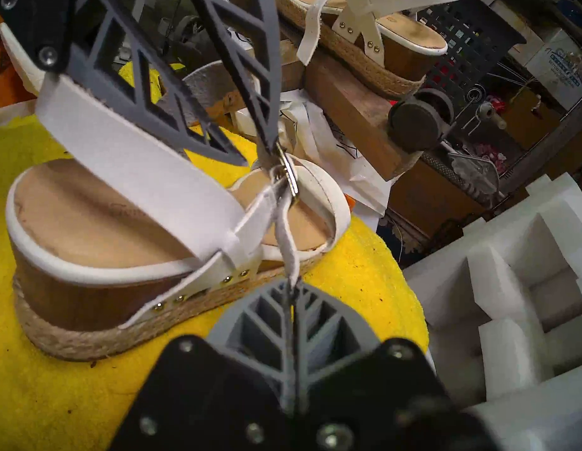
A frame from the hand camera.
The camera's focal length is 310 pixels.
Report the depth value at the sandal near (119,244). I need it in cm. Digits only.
9.0
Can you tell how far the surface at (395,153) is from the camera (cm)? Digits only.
25.9
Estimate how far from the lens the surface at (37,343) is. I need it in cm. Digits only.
10.5
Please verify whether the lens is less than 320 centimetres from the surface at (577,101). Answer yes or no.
Yes.
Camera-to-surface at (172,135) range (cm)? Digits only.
9.2
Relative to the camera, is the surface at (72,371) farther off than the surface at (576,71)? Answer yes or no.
No.
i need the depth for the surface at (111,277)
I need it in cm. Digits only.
8.3
